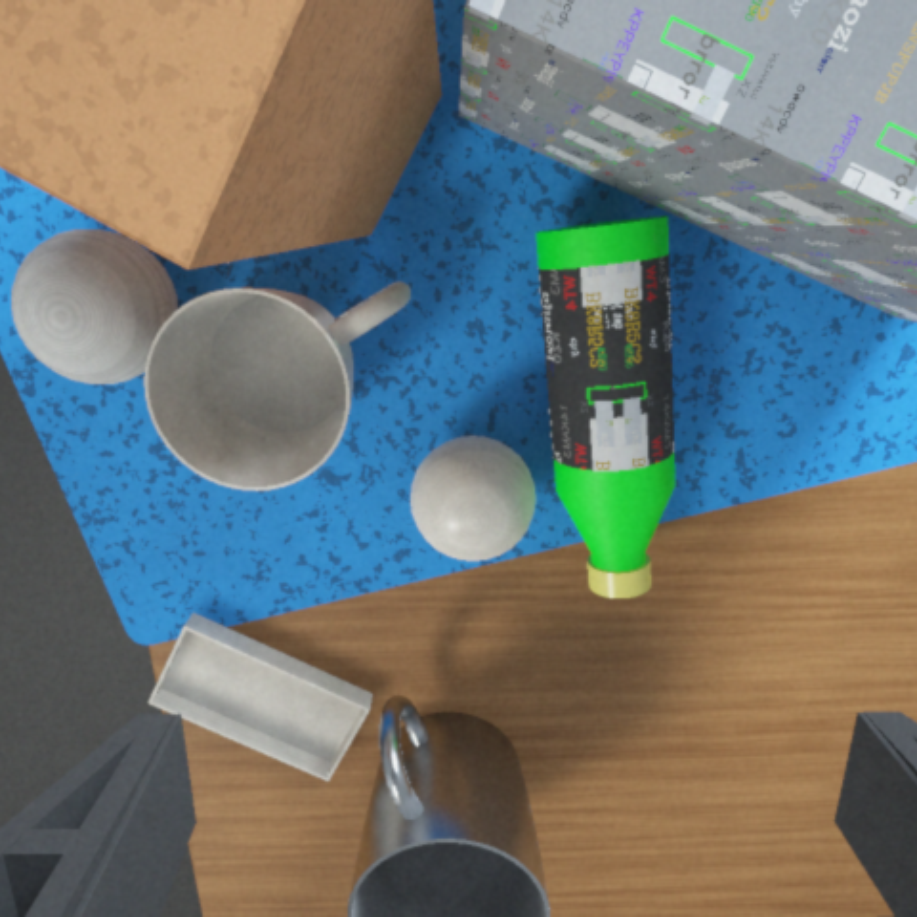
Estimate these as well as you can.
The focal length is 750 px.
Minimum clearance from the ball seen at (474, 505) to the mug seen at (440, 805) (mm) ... 82 mm
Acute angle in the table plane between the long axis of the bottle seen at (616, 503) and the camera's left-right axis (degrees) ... 84 degrees
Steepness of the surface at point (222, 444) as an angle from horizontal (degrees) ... 84 degrees
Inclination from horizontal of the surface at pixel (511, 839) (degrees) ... 89 degrees
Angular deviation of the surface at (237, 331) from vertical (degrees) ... 90 degrees
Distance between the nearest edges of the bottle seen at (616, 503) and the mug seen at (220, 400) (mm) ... 56 mm
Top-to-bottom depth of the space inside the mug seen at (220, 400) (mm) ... 62 mm
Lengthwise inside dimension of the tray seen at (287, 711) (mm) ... 106 mm
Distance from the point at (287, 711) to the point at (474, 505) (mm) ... 190 mm
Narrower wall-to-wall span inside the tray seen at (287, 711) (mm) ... 51 mm
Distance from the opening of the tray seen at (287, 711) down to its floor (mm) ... 13 mm
